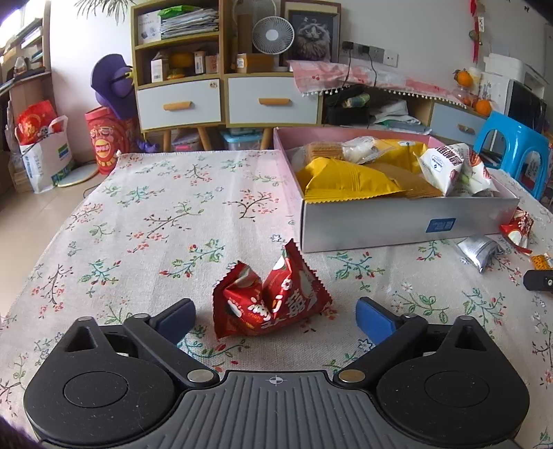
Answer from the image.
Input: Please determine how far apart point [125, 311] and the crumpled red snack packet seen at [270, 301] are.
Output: 101 millimeters
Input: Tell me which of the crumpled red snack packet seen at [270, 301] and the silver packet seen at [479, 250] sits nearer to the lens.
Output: the crumpled red snack packet
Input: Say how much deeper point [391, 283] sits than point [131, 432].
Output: 136 millimeters
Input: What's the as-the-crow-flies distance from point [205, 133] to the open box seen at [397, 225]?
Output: 1038 millimeters
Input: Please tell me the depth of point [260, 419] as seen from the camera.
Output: 45 millimeters
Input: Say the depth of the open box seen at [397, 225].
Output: 187 millimeters
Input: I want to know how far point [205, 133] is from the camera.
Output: 1030 millimeters
